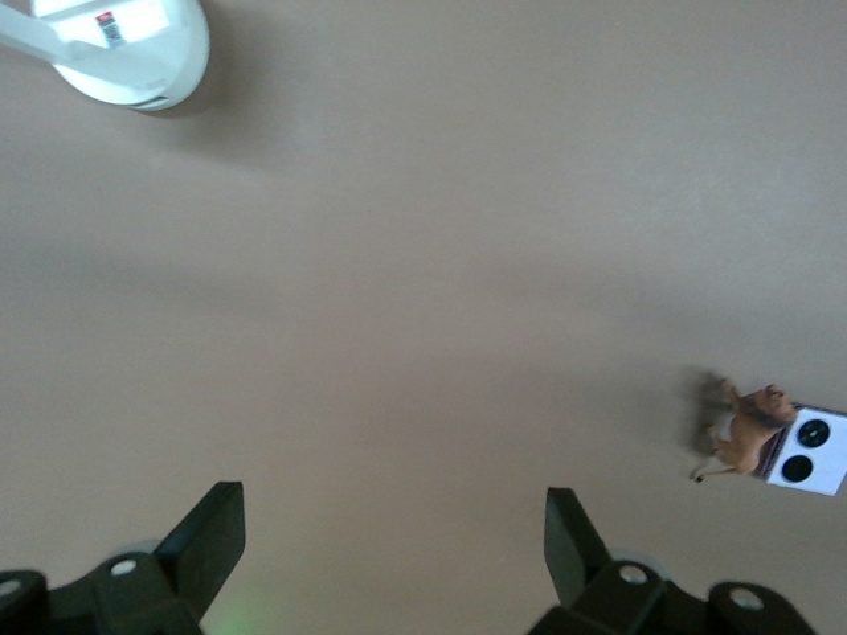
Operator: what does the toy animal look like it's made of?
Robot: plastic or rubber
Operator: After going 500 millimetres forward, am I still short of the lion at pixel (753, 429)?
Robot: no
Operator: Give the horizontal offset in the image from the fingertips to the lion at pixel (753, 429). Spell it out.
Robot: right three hundred millimetres
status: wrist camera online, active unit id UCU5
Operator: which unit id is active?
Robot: UCU5
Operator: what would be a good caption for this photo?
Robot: a toy lion lies by a small box with black dots on a plain surface, with a white object in the far corner and black gripper fingers in front.
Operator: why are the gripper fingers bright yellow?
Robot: they aren't, they're black
